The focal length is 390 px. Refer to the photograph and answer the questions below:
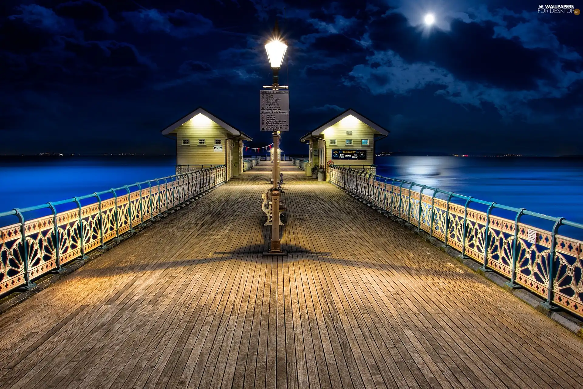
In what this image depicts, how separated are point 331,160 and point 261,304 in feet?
74.7

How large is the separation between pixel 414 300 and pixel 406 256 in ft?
7.70

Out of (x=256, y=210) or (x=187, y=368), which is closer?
(x=187, y=368)

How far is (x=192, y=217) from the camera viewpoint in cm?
1201

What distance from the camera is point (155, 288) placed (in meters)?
5.71

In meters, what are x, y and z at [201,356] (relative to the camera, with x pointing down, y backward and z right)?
(1.56, -3.80, -0.87)

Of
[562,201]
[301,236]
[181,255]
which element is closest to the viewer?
[181,255]

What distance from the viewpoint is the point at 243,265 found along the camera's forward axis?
6879 mm

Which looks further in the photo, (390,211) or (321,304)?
(390,211)

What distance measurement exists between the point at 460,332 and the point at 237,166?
1137 inches

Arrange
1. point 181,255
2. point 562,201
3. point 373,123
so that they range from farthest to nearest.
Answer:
point 562,201, point 373,123, point 181,255

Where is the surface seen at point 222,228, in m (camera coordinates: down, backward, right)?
(0.89, -10.20, -1.78)

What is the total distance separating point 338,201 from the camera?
15820 millimetres

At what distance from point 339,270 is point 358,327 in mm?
2172

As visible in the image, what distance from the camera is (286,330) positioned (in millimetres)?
4340

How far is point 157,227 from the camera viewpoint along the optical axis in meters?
10.5

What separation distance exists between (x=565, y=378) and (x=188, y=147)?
2585cm

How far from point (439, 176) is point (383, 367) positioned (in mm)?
75192

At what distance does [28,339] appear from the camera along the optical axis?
4.12 metres

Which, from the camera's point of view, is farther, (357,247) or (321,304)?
(357,247)

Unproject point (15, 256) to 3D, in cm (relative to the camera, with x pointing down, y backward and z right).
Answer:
(222, -1414, -991)

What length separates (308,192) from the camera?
19.5m

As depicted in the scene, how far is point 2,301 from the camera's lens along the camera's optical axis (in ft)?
16.4
